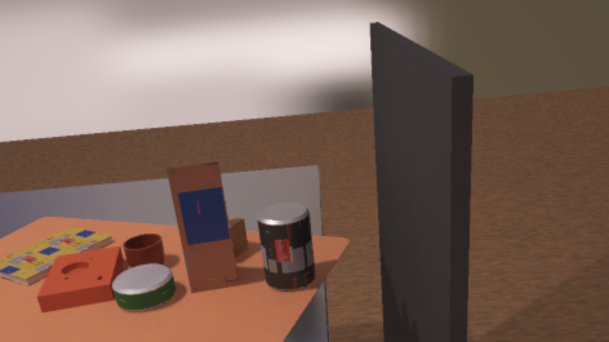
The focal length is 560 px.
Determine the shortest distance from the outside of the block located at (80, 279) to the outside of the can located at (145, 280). 6 mm
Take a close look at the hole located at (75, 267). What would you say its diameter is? 42 mm
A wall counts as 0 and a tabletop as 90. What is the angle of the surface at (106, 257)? 90°
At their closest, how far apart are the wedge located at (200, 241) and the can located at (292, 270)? 41 mm
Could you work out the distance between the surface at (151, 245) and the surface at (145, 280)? 97 mm
